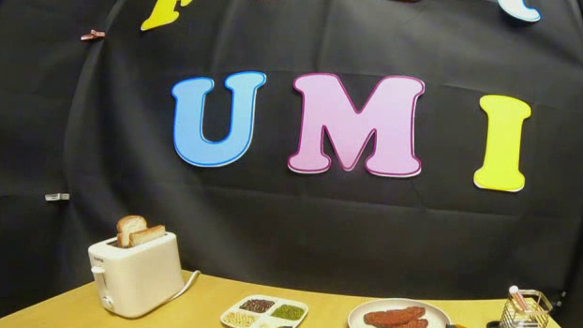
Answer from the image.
the point at (448, 269) or the point at (260, 253) nearer camera ... point at (448, 269)
spatial distance the point at (354, 159) to the point at (258, 130) (inches) ... 11
distance camera to the point at (548, 63) (inches) ... 25
